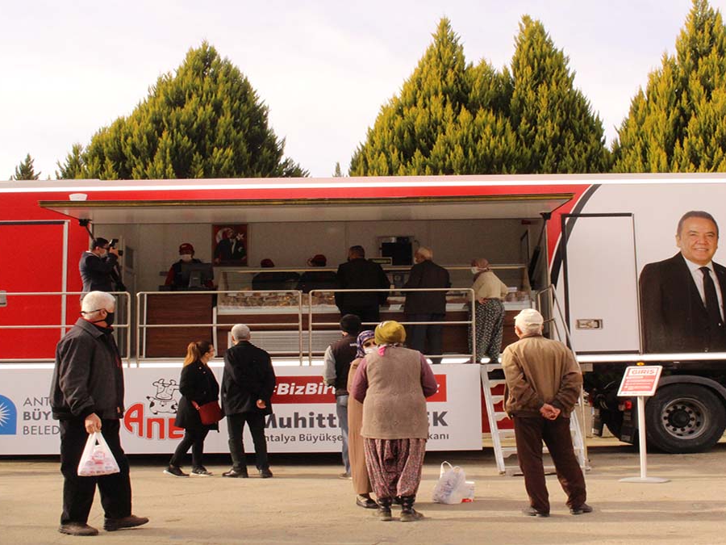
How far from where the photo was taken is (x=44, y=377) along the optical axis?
12012 millimetres

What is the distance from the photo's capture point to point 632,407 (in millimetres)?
12519

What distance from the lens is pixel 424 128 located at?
23.9 metres

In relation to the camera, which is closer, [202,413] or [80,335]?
[80,335]

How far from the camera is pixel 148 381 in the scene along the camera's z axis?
12014 mm

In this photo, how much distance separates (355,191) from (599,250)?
10.3 feet

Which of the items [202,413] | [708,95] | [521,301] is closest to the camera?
[202,413]

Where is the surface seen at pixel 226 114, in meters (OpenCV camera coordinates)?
(-3.51, -4.07, 26.34)

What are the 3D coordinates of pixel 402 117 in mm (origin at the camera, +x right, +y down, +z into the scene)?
(940, -3718, 24389)

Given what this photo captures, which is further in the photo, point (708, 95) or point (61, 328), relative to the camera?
point (708, 95)

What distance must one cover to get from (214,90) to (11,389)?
1595 centimetres

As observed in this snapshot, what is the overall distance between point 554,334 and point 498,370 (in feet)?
2.70

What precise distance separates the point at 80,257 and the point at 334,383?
436 cm

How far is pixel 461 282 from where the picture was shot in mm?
14055

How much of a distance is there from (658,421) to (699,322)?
1.34 meters

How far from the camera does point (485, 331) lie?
12189 mm

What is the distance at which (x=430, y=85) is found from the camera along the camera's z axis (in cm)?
2447

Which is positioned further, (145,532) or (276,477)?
(276,477)

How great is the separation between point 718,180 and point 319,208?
5013mm

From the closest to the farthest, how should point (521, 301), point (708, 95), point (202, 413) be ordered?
point (202, 413), point (521, 301), point (708, 95)

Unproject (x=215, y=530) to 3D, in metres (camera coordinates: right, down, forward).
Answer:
(-1.07, 1.87, 7.44)

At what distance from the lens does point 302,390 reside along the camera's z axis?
11965mm

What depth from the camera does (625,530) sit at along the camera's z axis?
7.26 meters
